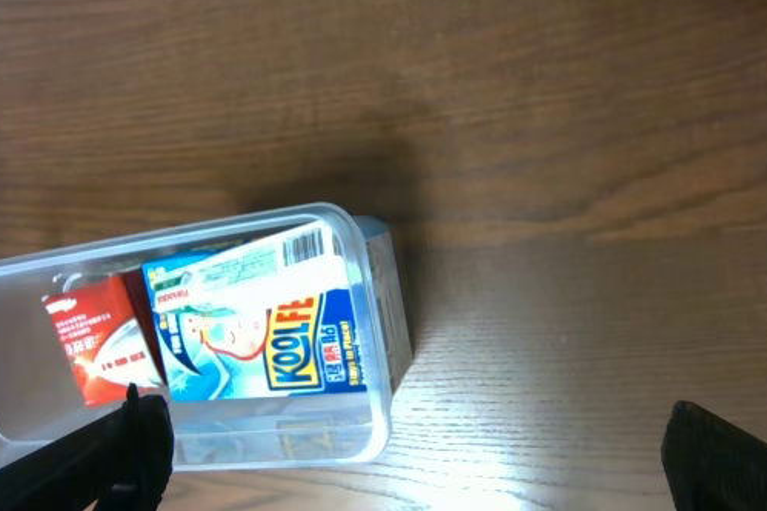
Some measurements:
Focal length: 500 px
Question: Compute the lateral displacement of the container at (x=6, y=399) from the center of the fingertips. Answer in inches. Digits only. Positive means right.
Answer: -11.8

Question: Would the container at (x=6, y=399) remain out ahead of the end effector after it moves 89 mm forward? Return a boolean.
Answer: True

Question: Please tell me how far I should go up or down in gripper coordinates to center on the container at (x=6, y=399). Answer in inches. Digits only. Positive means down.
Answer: 6.8

